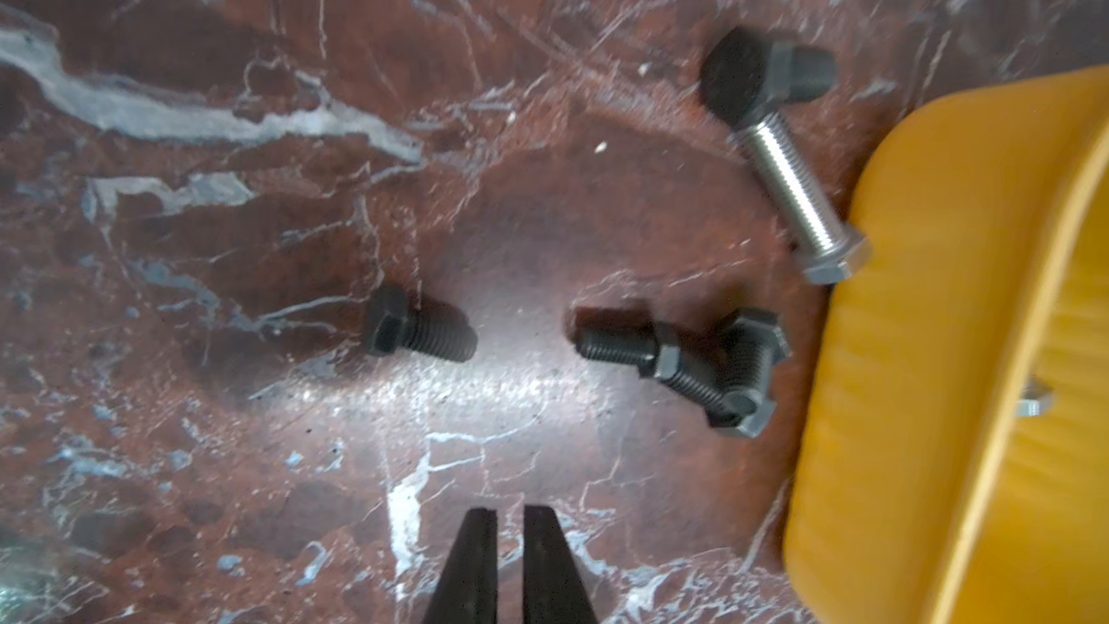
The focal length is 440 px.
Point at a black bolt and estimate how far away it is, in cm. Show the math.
Position in the image: (432, 332)
Endpoints: (365, 318), (468, 326)
Apparent span = √((468 - 365)² + (326 - 318)²) = 103 px
Physical span ≈ 3.0 cm
Distance from the camera = focal length × physical span / apparent span = 440 × 3.0 / 103 = 12.8 cm
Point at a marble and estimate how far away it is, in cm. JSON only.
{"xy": [230, 109], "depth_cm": 10.8}
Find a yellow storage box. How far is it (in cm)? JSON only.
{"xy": [959, 540], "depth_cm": 13.0}
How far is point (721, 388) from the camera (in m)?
0.148
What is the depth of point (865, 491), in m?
0.161
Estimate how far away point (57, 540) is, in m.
0.121
